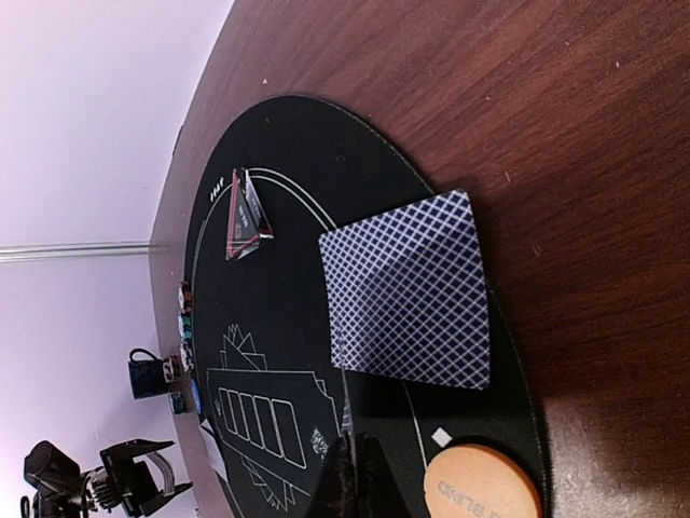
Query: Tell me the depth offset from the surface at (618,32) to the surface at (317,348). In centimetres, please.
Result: 11.7
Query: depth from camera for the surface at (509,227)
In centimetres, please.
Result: 9.9
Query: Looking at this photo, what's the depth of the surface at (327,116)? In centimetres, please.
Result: 16.6
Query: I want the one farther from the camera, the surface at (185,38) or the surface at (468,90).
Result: surface at (185,38)
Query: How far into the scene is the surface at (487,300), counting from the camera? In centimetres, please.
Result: 10.3
